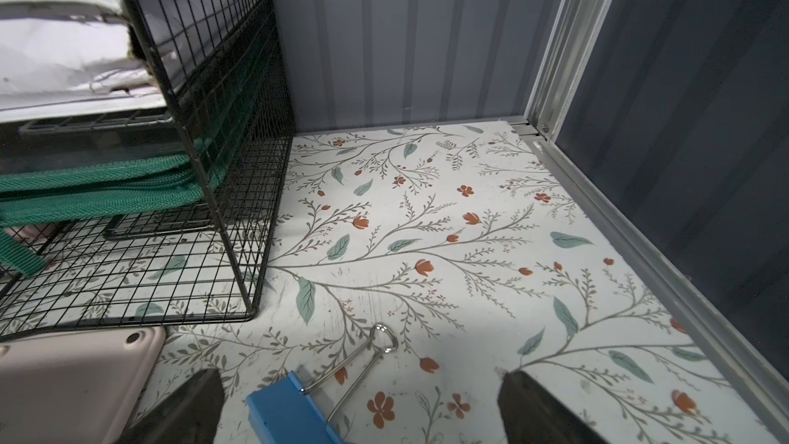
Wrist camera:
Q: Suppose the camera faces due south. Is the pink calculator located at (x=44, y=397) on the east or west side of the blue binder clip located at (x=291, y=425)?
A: east
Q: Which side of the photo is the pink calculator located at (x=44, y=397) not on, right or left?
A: right
